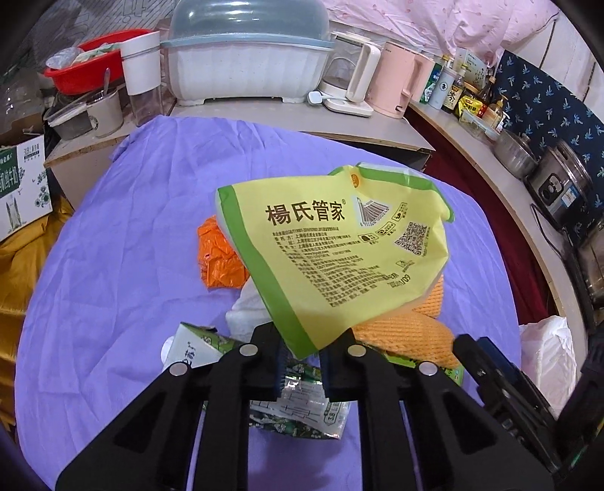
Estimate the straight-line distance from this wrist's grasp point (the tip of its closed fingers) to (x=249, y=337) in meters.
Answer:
0.062

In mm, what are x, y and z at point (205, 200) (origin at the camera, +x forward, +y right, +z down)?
(239, -109, -50)

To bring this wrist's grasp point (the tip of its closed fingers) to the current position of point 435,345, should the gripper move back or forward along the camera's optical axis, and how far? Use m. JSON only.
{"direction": "forward", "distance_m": 0.033}

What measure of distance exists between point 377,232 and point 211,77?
504 millimetres

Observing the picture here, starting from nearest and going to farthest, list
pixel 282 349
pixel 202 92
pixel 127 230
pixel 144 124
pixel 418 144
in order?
pixel 282 349, pixel 127 230, pixel 144 124, pixel 202 92, pixel 418 144

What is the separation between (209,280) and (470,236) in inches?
15.42

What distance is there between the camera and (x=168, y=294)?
0.576ft

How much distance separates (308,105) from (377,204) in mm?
518

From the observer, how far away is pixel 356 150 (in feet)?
1.203

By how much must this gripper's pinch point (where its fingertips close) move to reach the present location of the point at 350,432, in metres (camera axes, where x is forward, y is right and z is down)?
(0.012, 0.040, 0.119)

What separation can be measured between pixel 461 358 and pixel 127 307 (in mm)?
276

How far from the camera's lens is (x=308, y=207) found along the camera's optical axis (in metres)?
0.121

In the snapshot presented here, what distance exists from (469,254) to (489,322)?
4.39 inches

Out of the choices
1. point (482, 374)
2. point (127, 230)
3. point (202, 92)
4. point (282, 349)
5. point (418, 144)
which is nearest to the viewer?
point (282, 349)

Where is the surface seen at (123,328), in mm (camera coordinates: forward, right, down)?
(147, -155, 72)

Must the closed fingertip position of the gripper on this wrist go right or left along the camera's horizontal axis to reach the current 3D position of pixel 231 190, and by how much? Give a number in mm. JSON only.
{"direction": "left", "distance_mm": 36}

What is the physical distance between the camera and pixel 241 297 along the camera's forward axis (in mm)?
184

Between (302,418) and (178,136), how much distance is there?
38.7 centimetres

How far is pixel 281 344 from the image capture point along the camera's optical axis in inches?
3.19

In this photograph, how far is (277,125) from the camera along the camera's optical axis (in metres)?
0.429

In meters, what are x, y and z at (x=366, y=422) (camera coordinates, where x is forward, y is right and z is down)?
(0.046, 0.016, 0.046)

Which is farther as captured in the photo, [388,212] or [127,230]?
[127,230]

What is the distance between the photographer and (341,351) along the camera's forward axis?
0.259 feet

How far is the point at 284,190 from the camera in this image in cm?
12.3

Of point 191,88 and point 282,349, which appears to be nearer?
point 282,349

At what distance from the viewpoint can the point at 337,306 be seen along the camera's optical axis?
0.085 meters

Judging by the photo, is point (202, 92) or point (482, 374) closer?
point (482, 374)
